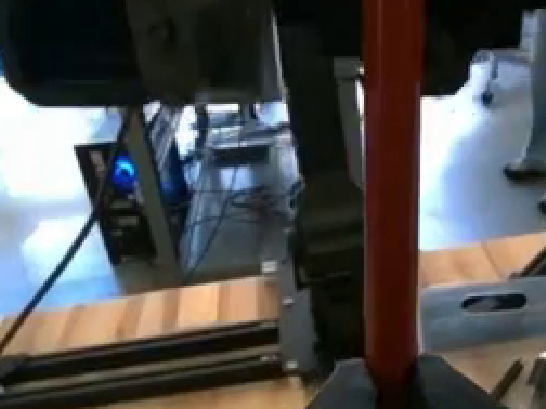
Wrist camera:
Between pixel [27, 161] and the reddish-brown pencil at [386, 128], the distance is 4.06 m.
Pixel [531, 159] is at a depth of 2.64 m.
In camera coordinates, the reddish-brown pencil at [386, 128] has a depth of 0.09 m.
